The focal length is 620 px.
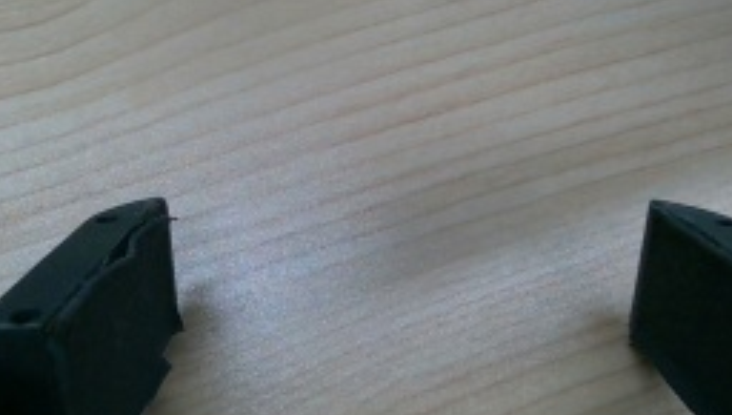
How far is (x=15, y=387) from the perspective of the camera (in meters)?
0.060

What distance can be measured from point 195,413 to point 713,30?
0.435 feet

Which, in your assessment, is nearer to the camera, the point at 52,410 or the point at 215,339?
the point at 52,410

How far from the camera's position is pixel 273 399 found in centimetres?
9.7

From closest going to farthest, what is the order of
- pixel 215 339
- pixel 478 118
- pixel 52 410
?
pixel 52 410
pixel 215 339
pixel 478 118

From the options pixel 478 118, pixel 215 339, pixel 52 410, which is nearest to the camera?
pixel 52 410

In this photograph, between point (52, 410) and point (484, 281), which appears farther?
point (484, 281)

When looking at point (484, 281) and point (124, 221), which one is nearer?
point (124, 221)

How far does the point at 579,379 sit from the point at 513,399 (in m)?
0.011

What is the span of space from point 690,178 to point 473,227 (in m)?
0.044

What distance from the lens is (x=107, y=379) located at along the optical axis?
6.8 cm

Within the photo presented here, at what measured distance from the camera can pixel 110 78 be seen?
127mm

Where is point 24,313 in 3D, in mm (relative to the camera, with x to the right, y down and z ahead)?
(-34, 11, 61)

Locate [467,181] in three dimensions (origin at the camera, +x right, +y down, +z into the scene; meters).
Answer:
(0.019, -0.005, 0.118)

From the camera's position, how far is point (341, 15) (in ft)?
0.451

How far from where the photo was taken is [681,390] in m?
0.082

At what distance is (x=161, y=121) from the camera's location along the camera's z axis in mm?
122

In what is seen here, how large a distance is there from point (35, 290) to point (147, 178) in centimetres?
5.4

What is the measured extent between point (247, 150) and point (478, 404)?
0.204 ft

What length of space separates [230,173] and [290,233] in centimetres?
1.7

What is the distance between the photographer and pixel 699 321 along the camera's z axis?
0.079 meters

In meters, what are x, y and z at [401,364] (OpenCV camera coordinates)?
(0.006, 0.025, 0.101)

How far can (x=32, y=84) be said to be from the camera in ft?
0.411
